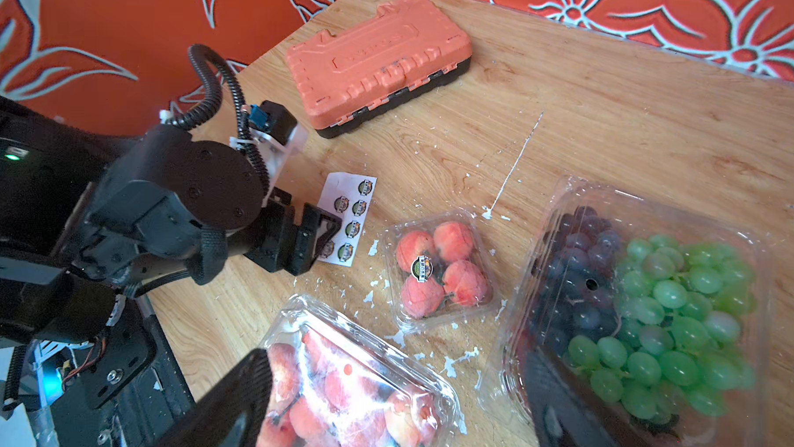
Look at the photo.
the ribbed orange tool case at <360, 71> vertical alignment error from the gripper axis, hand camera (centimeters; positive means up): +4.4
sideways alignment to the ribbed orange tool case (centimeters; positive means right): -6.3
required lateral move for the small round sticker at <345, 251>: left
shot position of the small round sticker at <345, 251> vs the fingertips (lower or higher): higher
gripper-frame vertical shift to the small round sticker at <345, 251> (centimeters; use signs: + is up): -13.1
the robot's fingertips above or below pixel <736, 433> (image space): above
